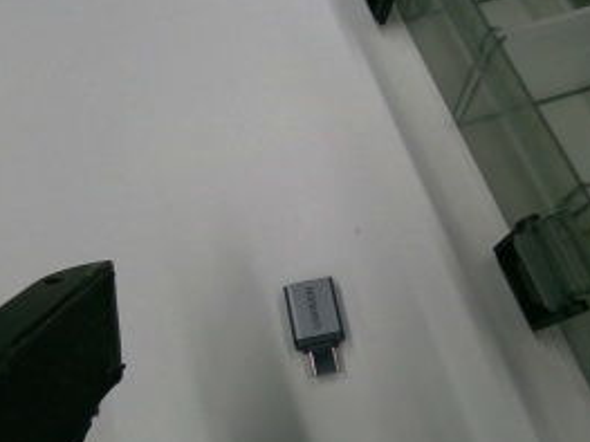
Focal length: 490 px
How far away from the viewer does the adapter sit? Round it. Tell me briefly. It's roughly 14 centimeters from the lens.
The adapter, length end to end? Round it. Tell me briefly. It measures roughly 3 centimeters.
